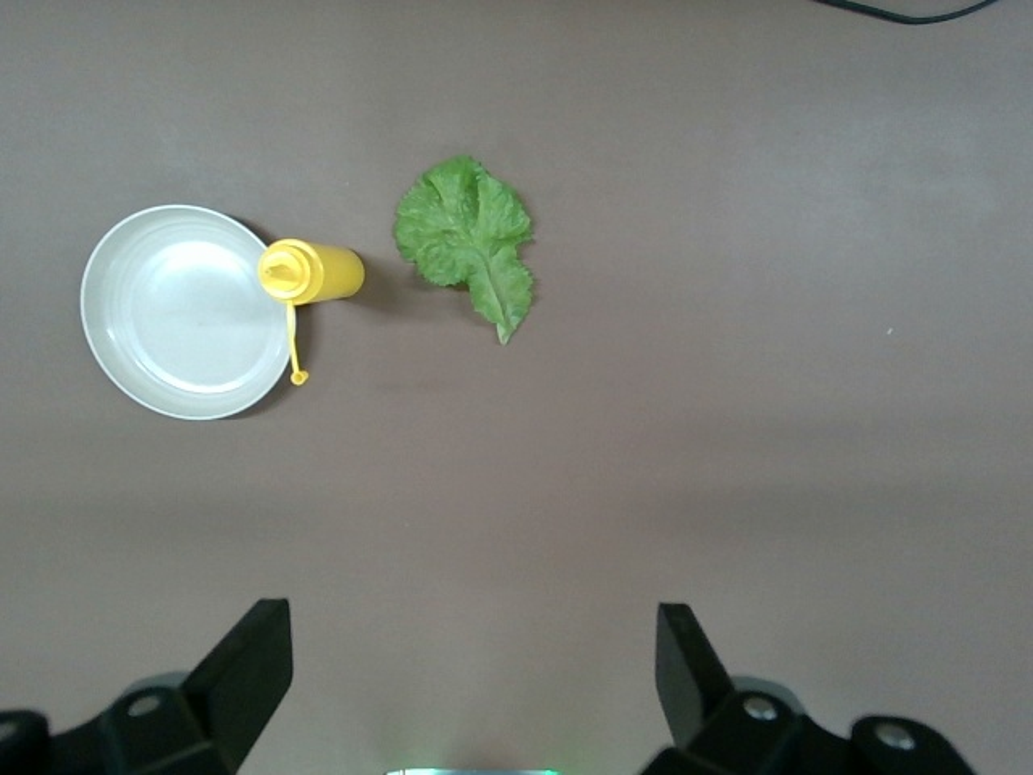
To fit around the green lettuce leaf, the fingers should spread 14.3 centimetres.
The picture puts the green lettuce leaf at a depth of 57.6 centimetres.
